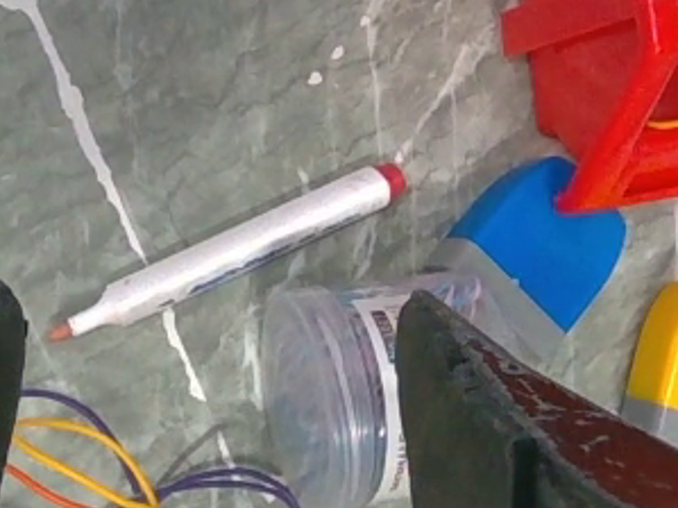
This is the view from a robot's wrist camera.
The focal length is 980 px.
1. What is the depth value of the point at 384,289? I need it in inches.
10.3 inches
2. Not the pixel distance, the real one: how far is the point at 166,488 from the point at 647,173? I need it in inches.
6.4 inches
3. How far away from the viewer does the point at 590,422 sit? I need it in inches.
3.8 inches
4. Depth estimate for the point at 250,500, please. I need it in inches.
11.5 inches
